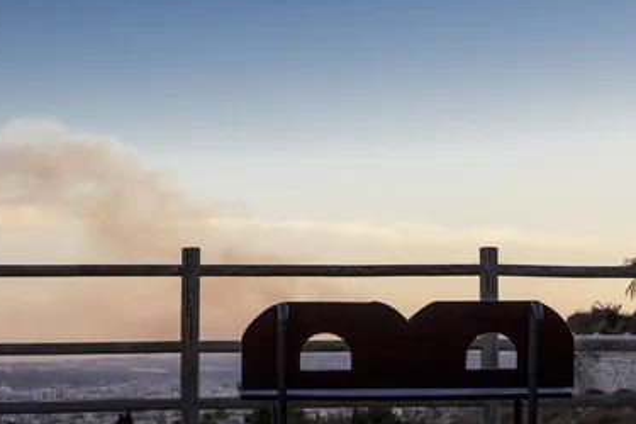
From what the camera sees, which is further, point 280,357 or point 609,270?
point 609,270

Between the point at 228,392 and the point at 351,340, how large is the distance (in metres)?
2.43

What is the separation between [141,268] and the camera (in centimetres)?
934

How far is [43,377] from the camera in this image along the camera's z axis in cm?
929

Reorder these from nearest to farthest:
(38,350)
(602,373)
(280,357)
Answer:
(280,357) → (38,350) → (602,373)

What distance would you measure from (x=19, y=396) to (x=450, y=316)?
3.43m

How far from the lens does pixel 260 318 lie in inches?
291

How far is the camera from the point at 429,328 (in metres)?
7.45

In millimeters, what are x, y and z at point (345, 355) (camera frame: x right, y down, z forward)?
(170, 899, 8163)

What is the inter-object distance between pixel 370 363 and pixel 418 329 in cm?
33

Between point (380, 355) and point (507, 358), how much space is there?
2413 millimetres

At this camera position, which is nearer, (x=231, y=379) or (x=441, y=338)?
(x=441, y=338)

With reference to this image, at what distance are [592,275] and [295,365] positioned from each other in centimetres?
329

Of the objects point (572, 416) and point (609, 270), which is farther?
point (572, 416)

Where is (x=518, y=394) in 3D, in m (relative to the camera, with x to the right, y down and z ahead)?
(1.15, 1.05, 7.51)

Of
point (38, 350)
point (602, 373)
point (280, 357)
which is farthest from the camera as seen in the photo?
point (602, 373)

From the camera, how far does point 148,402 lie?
30.2 ft

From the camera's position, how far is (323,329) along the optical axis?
7.34 m

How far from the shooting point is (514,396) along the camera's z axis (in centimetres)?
750

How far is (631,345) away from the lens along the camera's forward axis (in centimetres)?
958

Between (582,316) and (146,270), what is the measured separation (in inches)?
2159

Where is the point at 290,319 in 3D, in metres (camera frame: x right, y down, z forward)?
(-0.15, 0.60, 7.27)

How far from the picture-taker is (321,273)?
938 cm
